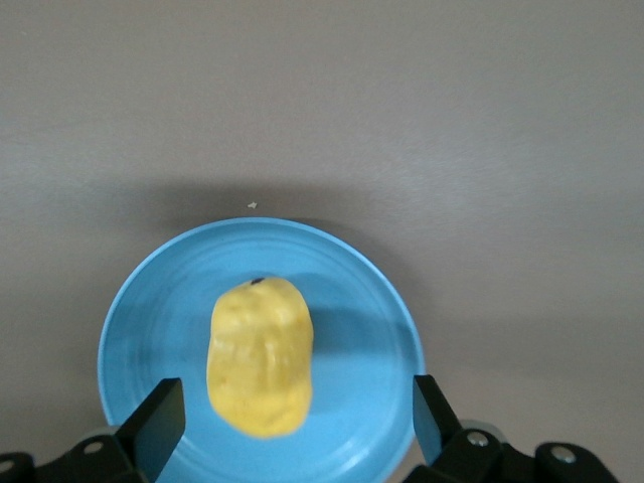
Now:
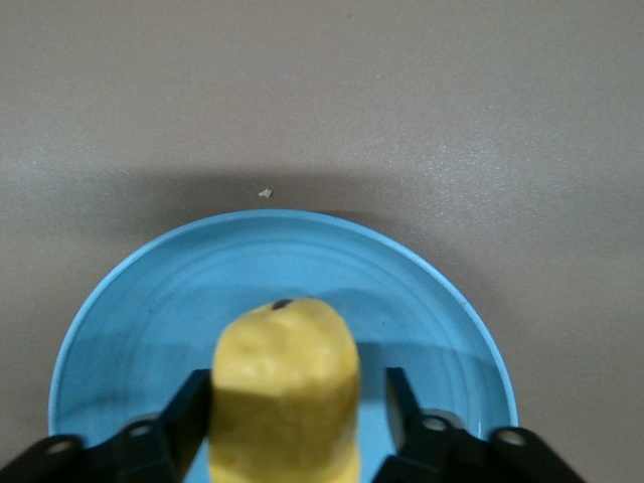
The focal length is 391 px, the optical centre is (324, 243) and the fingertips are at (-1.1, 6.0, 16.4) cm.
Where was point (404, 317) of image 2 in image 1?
[348, 292]
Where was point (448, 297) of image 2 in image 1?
[376, 278]
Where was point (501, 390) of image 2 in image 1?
[412, 343]
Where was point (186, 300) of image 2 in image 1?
[195, 281]
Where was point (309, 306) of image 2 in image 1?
[276, 282]
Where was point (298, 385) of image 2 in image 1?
[266, 330]
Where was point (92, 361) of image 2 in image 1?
[127, 324]
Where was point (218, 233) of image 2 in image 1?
[218, 233]
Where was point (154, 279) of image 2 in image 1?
[172, 266]
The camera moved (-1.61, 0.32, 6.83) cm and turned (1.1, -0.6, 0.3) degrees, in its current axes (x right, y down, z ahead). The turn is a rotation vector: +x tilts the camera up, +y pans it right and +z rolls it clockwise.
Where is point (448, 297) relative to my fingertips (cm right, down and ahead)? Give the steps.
In image 1: (376, 278)
Lens distortion: small
With the camera's turn undone = (376, 278) rotated by (-1.1, 0.6, -0.3) degrees = (380, 285)
Parallax in x = 380 - 448 = -68 px
Pixels from centre = 380 - 324 = 56 px
Depth = (focal length * move right - pixels from centre * move ahead) / parallax = (391 * (-1.61) - 56 * 6.83) / (-68) = (-629.51 - 382.48) / (-68) = -1011.99 / (-68) = 14.9 cm
Right of the camera = (x - centre x) * depth / focal length = (448 - 324) * 14.9 / 391 = 4.7 cm
Down from the camera = (y - centre y) * depth / focal length = (297 - 243) * 14.9 / 391 = 2.1 cm
Offset = (right, down, depth) - fingertips = (4.7, 2.1, 14.9) - (-1.1, 6.0, 16.4) = (5.8, -3.9, -1.5) cm
Is that point where the fingertips would close? no
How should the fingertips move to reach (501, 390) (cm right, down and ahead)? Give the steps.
In image 1: (412, 343)
Lens distortion: small
With the camera's turn undone = (412, 343) rotated by (-1.1, 0.6, -0.3) degrees = (417, 351)
Parallax in x = 417 - 501 = -84 px
Pixels from centre = 417 - 324 = 93 px
Depth = (focal length * move right - pixels from centre * move ahead) / parallax = (391 * (-1.61) - 93 * 6.83) / (-84) = (-629.51 - 635.19) / (-84) = -1264.7 / (-84) = 15.1 cm
Right of the camera = (x - centre x) * depth / focal length = (501 - 324) * 15.1 / 391 = 6.8 cm
Down from the camera = (y - centre y) * depth / focal length = (390 - 243) * 15.1 / 391 = 5.7 cm
Offset = (right, down, depth) - fingertips = (6.8, 5.7, 15.1) - (-1.1, 6.0, 16.4) = (7.9, -0.3, -1.3) cm
Is that point where the fingertips would close? no
